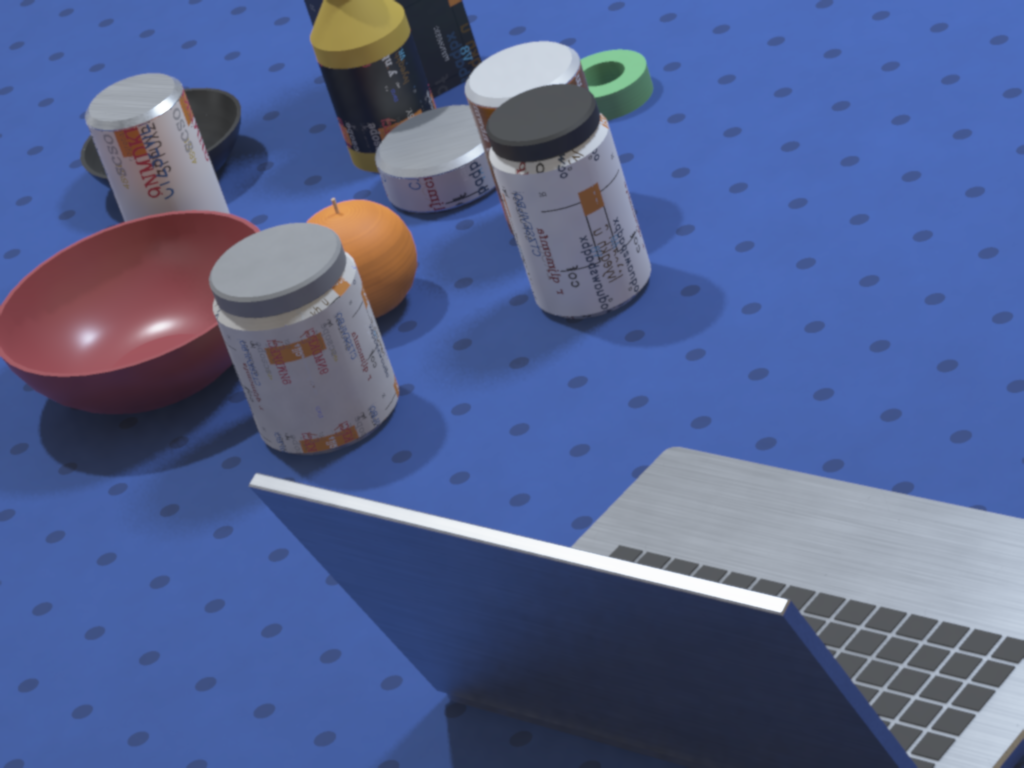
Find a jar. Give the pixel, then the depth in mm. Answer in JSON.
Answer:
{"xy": [567, 201], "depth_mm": 2110}

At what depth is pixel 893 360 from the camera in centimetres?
203.3

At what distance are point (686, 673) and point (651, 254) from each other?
57.6 centimetres

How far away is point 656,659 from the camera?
1.671 m

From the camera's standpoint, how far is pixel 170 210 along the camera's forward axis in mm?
2308

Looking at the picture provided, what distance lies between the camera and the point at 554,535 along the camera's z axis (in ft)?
6.504

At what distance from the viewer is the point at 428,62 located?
2437mm

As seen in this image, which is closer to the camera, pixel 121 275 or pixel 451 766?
pixel 451 766

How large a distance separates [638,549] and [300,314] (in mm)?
267

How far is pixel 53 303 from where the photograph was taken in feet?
7.462

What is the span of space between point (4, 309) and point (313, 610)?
1.215 feet

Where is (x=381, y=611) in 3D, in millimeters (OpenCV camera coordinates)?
(-66, 115, 1812)

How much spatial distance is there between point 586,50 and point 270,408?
46.5cm

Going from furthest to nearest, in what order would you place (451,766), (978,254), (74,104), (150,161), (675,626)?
(74,104) > (150,161) > (978,254) > (451,766) > (675,626)

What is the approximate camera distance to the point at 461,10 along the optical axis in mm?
2435

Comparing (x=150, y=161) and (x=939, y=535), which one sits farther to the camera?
(x=150, y=161)

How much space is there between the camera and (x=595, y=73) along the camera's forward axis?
238.9 centimetres

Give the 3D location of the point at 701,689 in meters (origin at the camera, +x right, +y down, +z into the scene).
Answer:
(0.089, 0.143, 1.677)
